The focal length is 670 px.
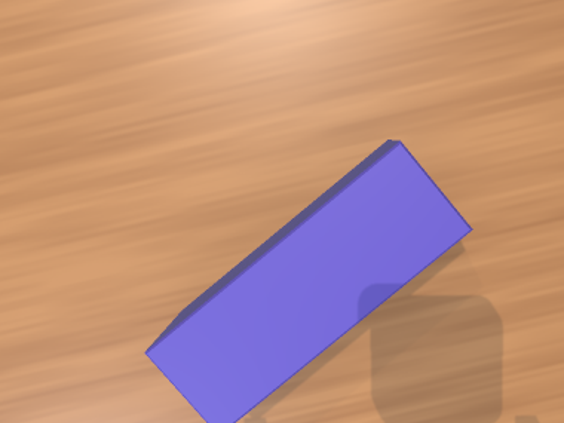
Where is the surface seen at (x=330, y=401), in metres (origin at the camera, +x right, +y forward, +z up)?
(0.019, 0.257, -0.072)

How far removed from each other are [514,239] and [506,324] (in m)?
0.032

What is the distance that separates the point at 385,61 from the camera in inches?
9.47

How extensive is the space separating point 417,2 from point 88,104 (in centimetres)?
12.5

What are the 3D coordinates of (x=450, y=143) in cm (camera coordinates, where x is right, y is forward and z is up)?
(6.2, 24.2, 2.5)

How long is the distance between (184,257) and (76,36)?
8.8 cm

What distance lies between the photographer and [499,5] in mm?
235

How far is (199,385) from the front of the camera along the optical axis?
0.206 meters

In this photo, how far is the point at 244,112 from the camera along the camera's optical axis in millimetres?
247

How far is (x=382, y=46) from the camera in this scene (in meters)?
0.240

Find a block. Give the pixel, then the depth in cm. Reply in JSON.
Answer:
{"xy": [307, 285], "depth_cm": 20.0}

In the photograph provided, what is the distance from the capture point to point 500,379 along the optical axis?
0.821ft

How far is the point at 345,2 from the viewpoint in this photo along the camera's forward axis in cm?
24.0

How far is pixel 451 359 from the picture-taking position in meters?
0.251
